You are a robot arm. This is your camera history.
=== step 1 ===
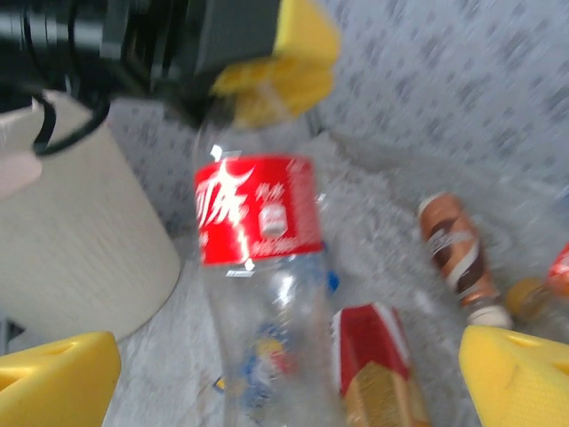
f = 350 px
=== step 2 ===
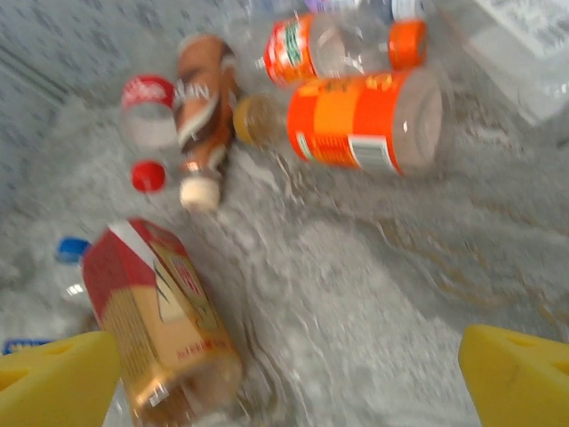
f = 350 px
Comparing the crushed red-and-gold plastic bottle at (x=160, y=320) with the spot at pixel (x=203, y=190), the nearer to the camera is the crushed red-and-gold plastic bottle at (x=160, y=320).
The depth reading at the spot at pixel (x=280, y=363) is 21.5 cm.
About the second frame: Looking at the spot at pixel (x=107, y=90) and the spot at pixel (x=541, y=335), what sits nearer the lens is the spot at pixel (x=541, y=335).
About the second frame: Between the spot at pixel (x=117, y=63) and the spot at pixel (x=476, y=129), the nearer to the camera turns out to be the spot at pixel (x=476, y=129).
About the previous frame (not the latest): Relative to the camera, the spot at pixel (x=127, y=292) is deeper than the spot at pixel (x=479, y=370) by 36.5 cm.
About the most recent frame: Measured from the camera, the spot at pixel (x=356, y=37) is 25.0 cm away.
